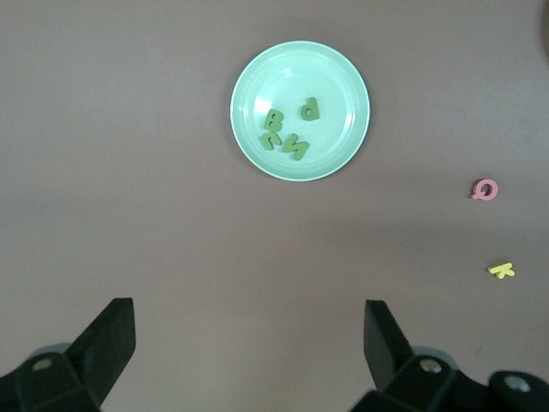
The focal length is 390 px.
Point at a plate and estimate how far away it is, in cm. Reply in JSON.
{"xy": [345, 79], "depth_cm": 56.4}
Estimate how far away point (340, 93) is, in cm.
57.4
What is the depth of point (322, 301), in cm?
62.2
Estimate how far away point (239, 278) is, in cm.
62.3
